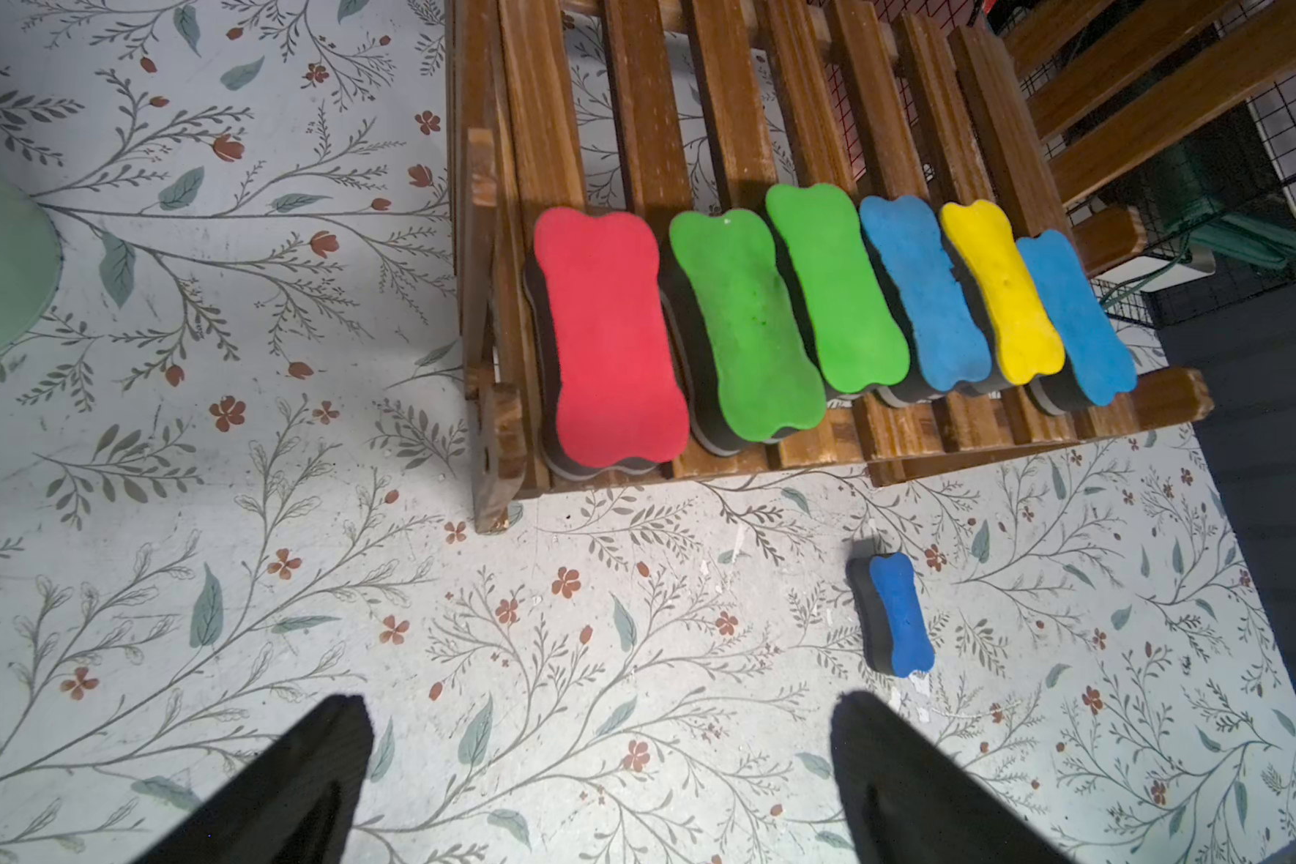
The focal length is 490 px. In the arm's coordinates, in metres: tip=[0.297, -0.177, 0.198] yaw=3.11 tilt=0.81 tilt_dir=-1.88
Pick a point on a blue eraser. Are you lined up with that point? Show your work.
Blue eraser: pixel (1098, 373)
Spot straight below the gripper: (498, 642)
Offset right in the image ≈ 0.209 m
Offset up in the image ≈ 0.100 m
Image right, in the arm's axes = (cos(yaw), sin(yaw)) = (cos(3.11), sin(3.11)) = (-1.000, 0.032)
Image up, in the arm's axes = (-sin(yaw), cos(yaw)) = (-0.032, -1.000)
Move = offset right × image right + offset up × image up = 0.209 × (-1.000, 0.032) + 0.100 × (-0.032, -1.000) = (-0.212, -0.093) m
New position = tip + move = (0.297, -0.177) + (-0.212, -0.093) = (0.085, -0.270) m
Distance to move = √((-0.212)² + (-0.093)²) = 0.232 m
Lined up (within 0.02 m)? 0.232 ≥ 0.02, so no
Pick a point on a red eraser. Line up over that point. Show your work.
Red eraser: pixel (619, 413)
Spot straight below the gripper: (498, 642)
Offset right in the image ≈ 0.011 m
Offset up in the image ≈ 0.063 m
Image right, in the arm's axes = (cos(yaw), sin(yaw)) = (cos(3.11), sin(3.11)) = (-1.000, 0.032)
Image up, in the arm's axes = (-sin(yaw), cos(yaw)) = (-0.032, -1.000)
Move = offset right × image right + offset up × image up = 0.011 × (-1.000, 0.032) + 0.063 × (-0.032, -1.000) = (-0.013, -0.063) m
New position = tip + move = (0.297, -0.177) + (-0.013, -0.063) = (0.284, -0.240) m
Distance to move = √((-0.013)² + (-0.063)²) = 0.064 m
Already lined up (within 0.02 m)? 0.064 ≥ 0.02, so no
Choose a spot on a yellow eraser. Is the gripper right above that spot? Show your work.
Yellow eraser: pixel (1029, 352)
Spot straight below the gripper: (498, 642)
Offset right in the image ≈ 0.170 m
Offset up in the image ≈ 0.101 m
Image right, in the arm's axes = (cos(yaw), sin(yaw)) = (cos(3.11), sin(3.11)) = (-1.000, 0.032)
Image up, in the arm's axes = (-sin(yaw), cos(yaw)) = (-0.032, -1.000)
Move = offset right × image right + offset up × image up = 0.170 × (-1.000, 0.032) + 0.101 × (-0.032, -1.000) = (-0.173, -0.096) m
New position = tip + move = (0.297, -0.177) + (-0.173, -0.096) = (0.124, -0.273) m
Distance to move = √((-0.173)² + (-0.096)²) = 0.198 m
Lined up (within 0.02 m)? 0.198 ≥ 0.02, so no
